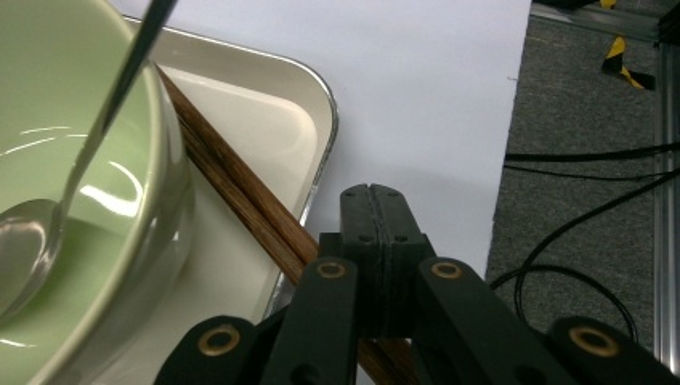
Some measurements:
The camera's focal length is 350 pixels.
The photo places the chopsticks located at x=241, y=201 at a depth of 11.3 centimeters.
A straight line from the green bowl located at x=121, y=201 to the white dish located at x=316, y=105 would be 8.0 centimeters long.
The photo places the white dish located at x=316, y=105 at a depth of 13.9 centimeters.
The segment joining the surface at x=18, y=64 and the chopsticks located at x=241, y=201 has a length of 7.8 centimeters.
The distance between the lens and the green bowl located at x=121, y=201 is 12.3 centimeters.
The distance from the camera to the surface at x=45, y=77 is 10.8 centimeters.
